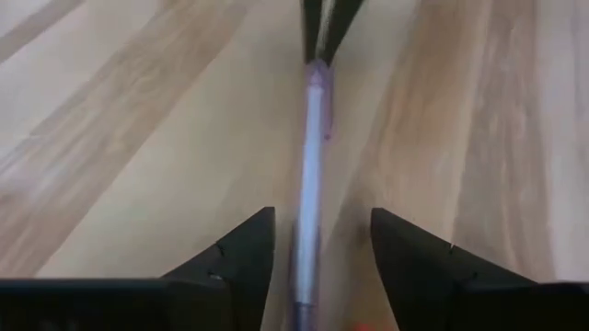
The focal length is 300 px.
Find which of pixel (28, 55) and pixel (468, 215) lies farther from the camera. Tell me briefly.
Looks like pixel (28, 55).
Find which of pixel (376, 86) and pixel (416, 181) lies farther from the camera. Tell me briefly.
Looks like pixel (376, 86).
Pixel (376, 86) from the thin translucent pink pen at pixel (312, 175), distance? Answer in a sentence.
That's roughly 6.2 cm.
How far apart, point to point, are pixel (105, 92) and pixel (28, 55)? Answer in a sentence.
That's roughly 5.0 cm.
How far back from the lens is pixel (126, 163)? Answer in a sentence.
The depth is 12.2 cm.
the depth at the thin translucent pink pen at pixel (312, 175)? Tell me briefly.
Maybe 12.1 cm.
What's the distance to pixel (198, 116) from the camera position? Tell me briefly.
Looks like 13.5 cm.
